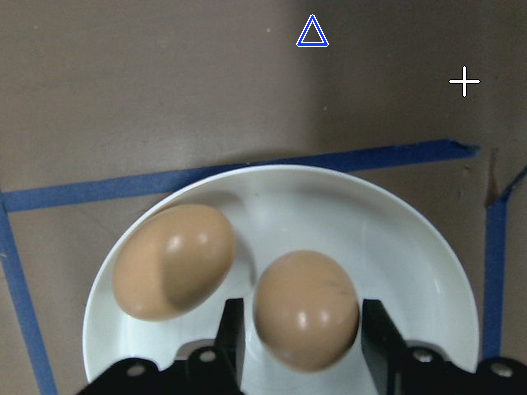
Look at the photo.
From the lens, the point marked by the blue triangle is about 6.7 inches away.
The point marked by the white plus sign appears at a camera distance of 6.8 inches.
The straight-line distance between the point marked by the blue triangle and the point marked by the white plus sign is 2.9 inches.
